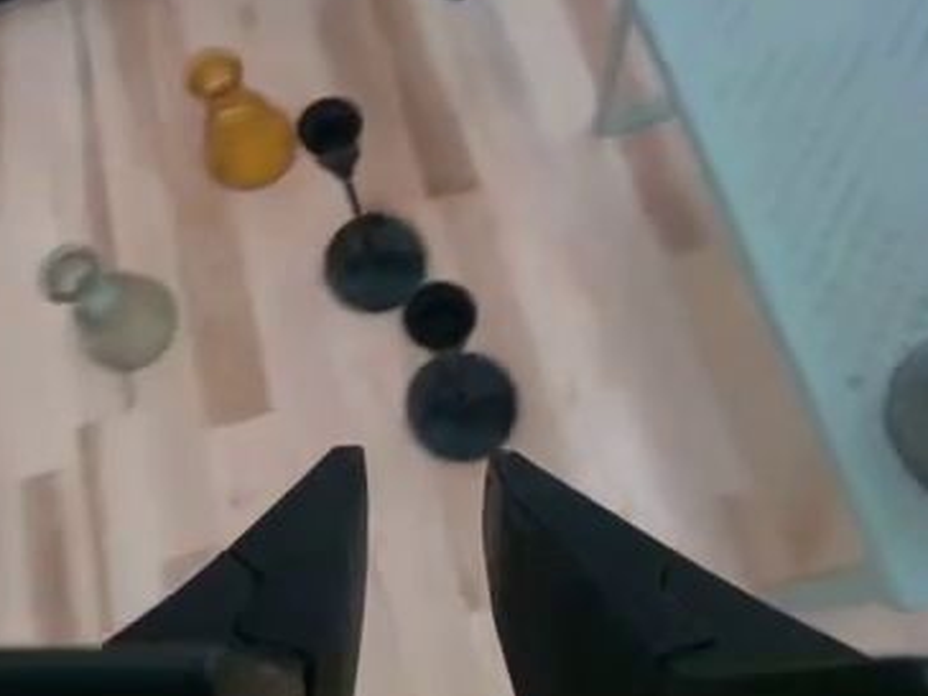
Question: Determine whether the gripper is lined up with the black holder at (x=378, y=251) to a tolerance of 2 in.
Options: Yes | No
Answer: No

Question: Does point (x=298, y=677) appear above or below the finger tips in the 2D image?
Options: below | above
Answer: below

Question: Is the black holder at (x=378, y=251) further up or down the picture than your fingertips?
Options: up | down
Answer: up

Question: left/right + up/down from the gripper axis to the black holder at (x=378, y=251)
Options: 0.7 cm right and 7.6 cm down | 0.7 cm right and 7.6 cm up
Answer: 0.7 cm right and 7.6 cm down

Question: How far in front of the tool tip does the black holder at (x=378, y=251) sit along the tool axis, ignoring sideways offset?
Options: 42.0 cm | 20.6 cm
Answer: 42.0 cm

